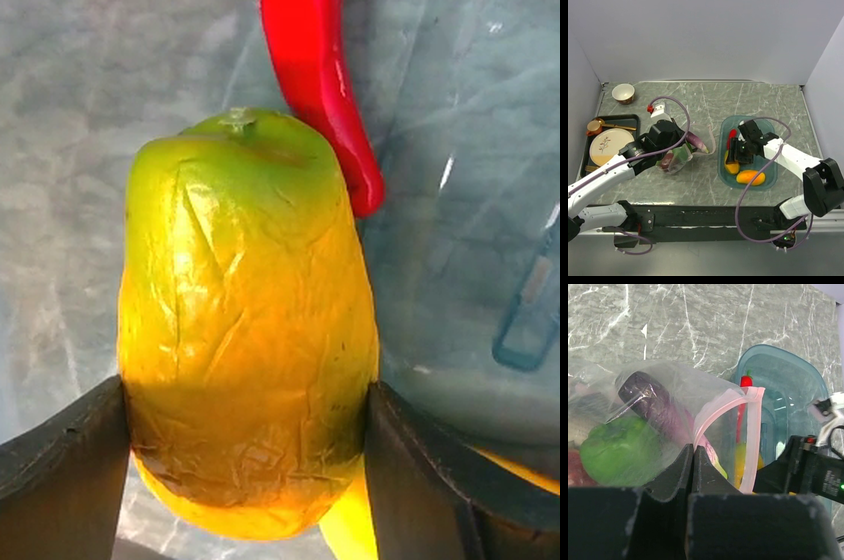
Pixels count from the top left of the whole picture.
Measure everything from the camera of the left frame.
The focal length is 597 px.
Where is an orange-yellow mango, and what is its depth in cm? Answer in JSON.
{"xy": [244, 338], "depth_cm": 11.8}
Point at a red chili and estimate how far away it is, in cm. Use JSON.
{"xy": [314, 65], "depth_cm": 13.2}
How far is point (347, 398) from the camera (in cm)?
13.0
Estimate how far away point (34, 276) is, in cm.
22.9
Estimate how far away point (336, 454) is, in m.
0.132
